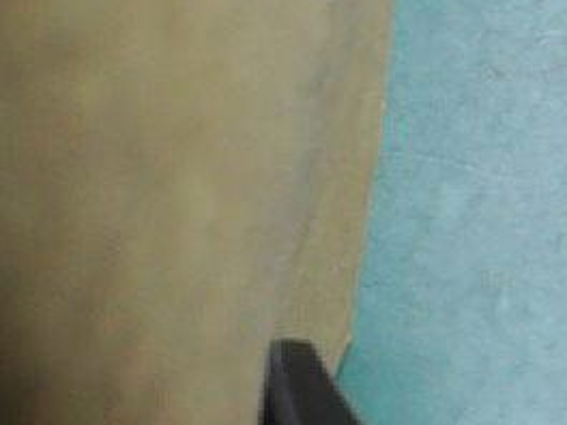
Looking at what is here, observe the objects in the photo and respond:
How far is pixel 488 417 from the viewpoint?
196mm

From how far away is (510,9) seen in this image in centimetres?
23.2

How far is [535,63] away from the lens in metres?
0.23

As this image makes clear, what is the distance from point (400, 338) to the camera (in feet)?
0.67

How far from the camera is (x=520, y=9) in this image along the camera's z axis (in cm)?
23.1

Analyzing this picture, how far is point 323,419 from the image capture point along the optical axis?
10.0cm

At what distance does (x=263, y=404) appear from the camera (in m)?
0.10

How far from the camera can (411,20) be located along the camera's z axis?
0.23m
